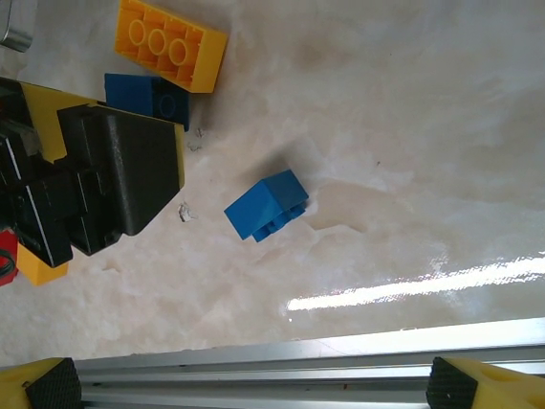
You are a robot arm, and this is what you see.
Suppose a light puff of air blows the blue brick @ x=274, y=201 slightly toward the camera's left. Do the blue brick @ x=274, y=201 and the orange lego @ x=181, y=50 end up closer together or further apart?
closer together
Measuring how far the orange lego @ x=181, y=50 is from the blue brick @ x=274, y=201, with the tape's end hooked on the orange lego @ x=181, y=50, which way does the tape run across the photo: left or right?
right
